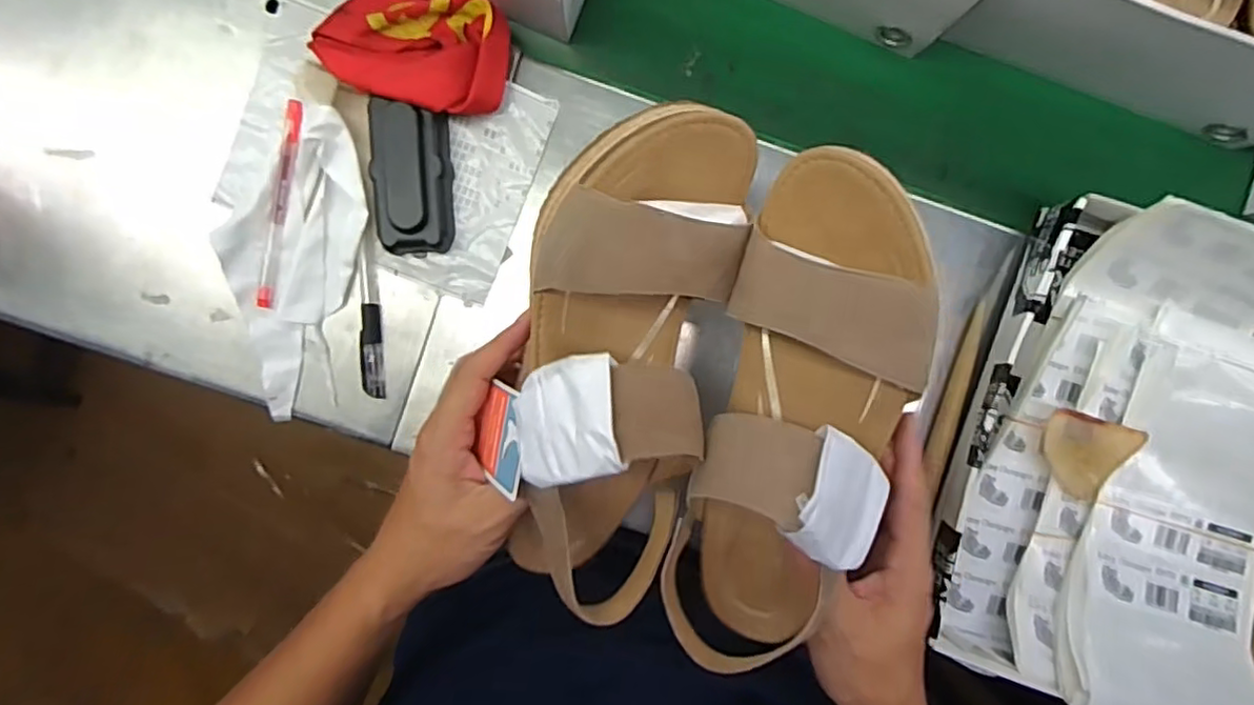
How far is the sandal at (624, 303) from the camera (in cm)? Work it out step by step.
Opposite edges: (683, 101), (574, 615)
True size across the view ≈ 24.7 cm
Apparent size = √((683 - 574)² + (615 - 101)²) = 525 px
Focal length ≈ 660 px
Depth = focal length · true size / apparent size = 660 · 24.7 / 525 = 31.1 cm
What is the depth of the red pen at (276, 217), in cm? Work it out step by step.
Opposite edges: (296, 99), (262, 308)
True size across the view ≈ 14.6 cm
Apparent size = √((296 - 262)² + (308 - 99)²) = 212 px
Depth = focal length · true size / apparent size = 660 · 14.6 / 212 = 45.5 cm
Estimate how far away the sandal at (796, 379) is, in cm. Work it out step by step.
Opposite edges: (869, 155), (743, 671)
True size across the view ≈ 24.3 cm
Apparent size = √((869 - 743)² + (671 - 155)²) = 531 px
Depth = focal length · true size / apparent size = 660 · 24.3 / 531 = 30.2 cm
